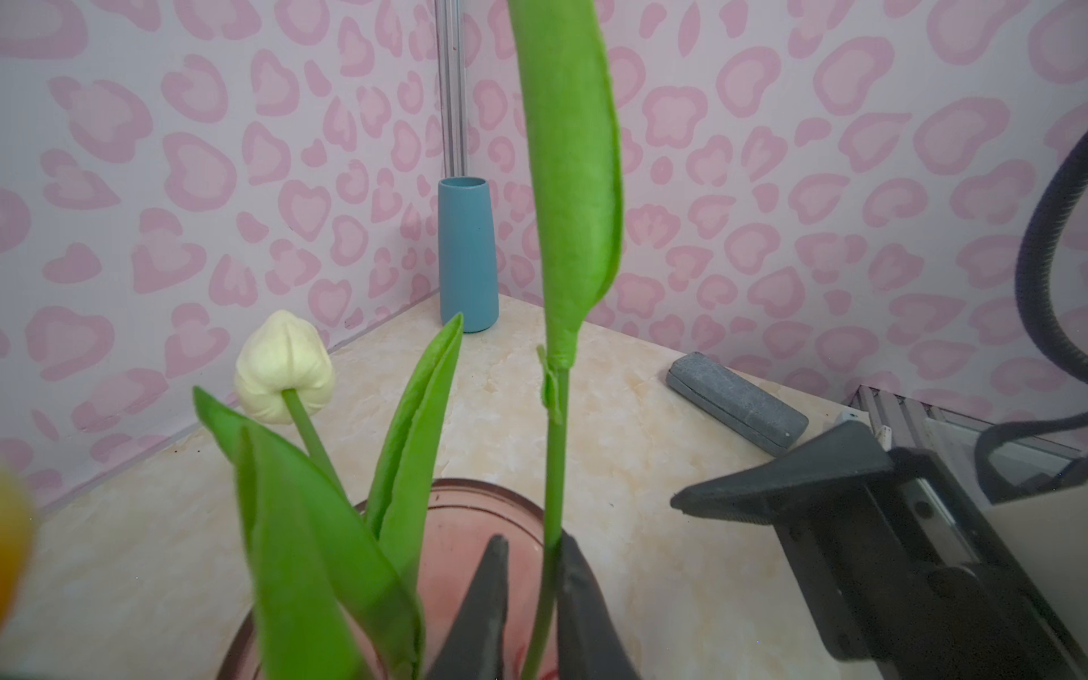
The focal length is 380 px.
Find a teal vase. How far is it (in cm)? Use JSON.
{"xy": [466, 225], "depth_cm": 54.6}
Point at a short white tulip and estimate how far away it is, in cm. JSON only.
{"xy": [285, 357], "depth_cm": 14.2}
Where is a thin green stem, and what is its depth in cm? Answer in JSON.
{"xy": [557, 428], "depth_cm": 9.0}
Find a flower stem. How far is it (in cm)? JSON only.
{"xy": [296, 409], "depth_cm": 14.0}
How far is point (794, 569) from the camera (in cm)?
17.7
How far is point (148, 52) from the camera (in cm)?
35.5
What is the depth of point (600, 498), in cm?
39.0
